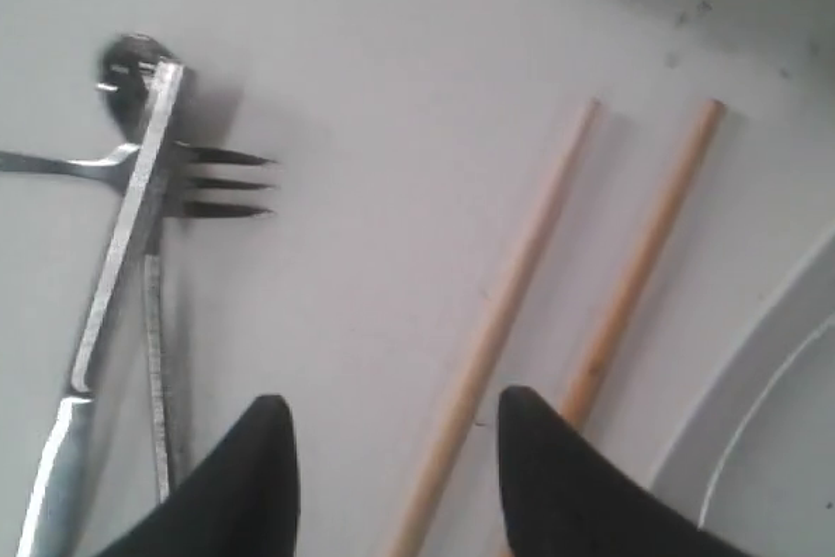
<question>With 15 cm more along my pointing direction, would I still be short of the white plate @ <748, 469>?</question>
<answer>No</answer>
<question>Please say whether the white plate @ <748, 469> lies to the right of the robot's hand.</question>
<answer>Yes</answer>
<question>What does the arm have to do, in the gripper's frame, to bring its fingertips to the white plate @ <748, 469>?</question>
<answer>Right 11.8 cm / down 5.6 cm / forward 8.7 cm</answer>
